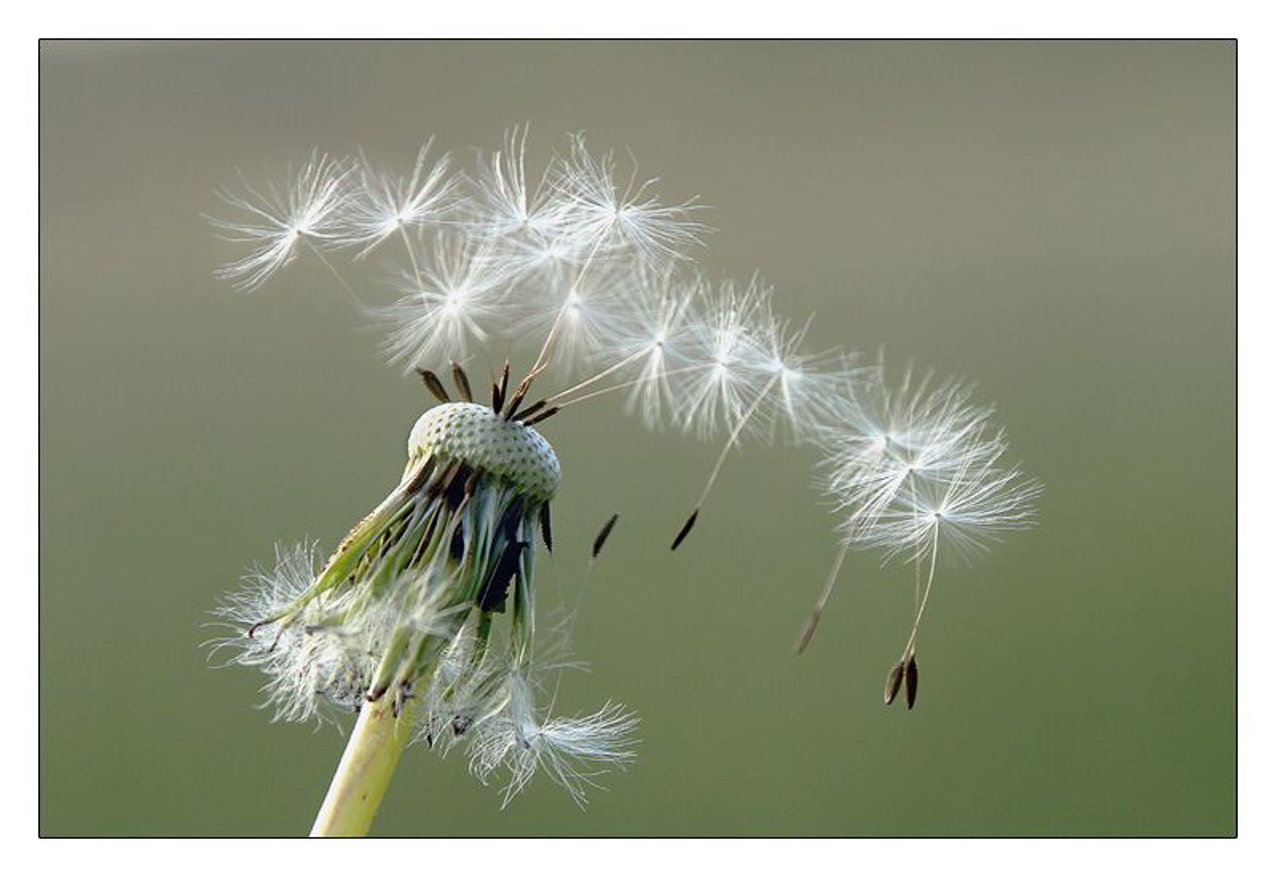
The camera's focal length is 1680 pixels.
How much is the width of the dandelion stem at 366,769? 0.3 centimetres
